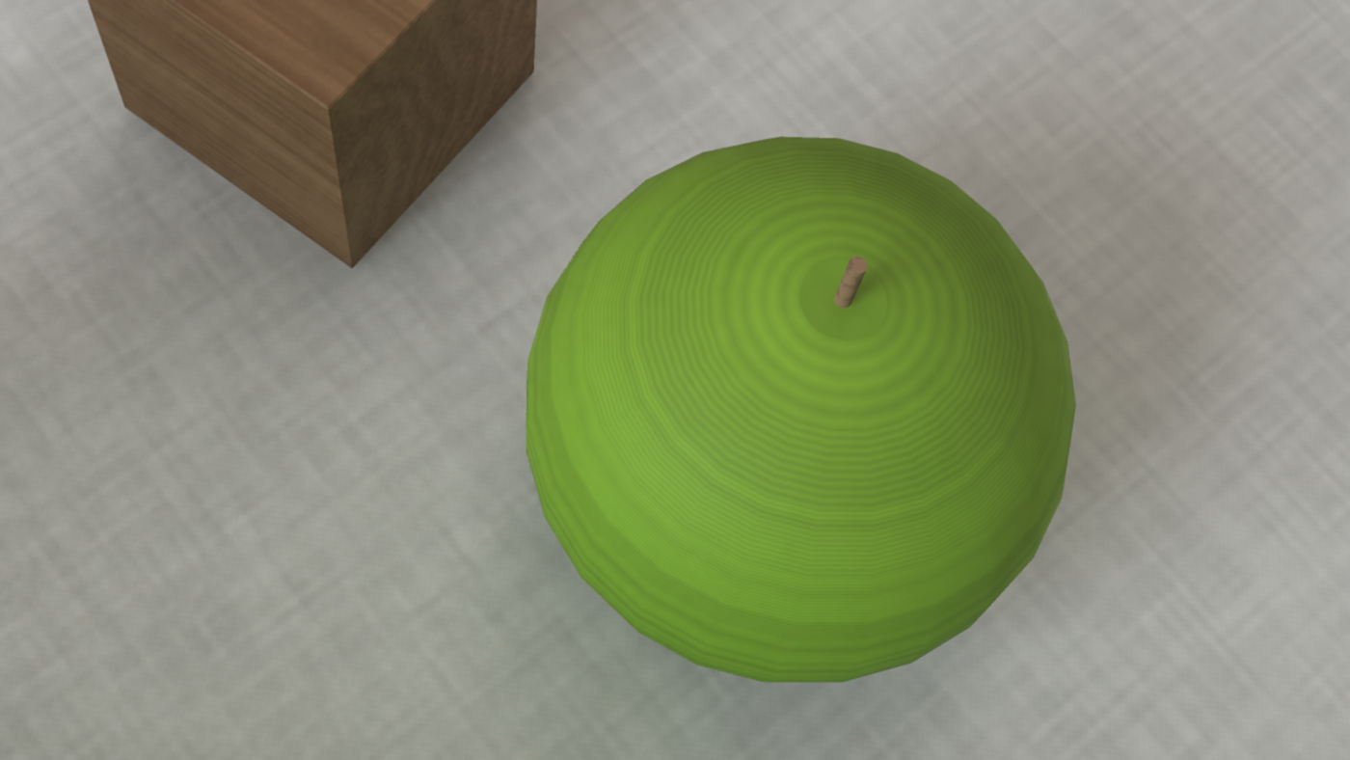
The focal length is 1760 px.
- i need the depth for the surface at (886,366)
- It's 9.3 inches away.
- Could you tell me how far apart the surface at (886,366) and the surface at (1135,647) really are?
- Straight line: 3.9 inches.
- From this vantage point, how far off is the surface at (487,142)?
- Its depth is about 13.0 inches.
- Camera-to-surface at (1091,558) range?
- Roughly 12.2 inches from the viewpoint.
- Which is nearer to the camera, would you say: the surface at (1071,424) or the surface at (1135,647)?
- The nearer one is the surface at (1071,424).
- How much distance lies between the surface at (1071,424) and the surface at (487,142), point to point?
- Just about 5.1 inches.
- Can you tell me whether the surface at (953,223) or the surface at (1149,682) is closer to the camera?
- the surface at (953,223)
